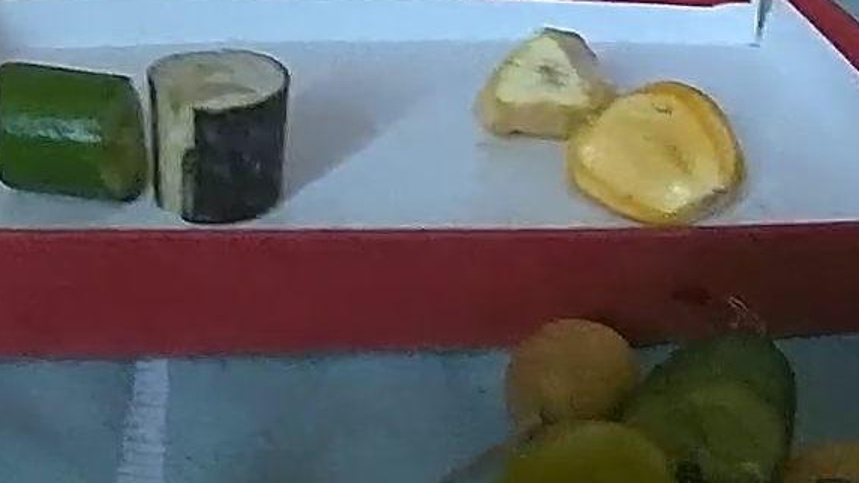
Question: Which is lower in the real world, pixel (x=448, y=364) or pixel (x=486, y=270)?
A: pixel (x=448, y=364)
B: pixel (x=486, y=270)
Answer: A: pixel (x=448, y=364)

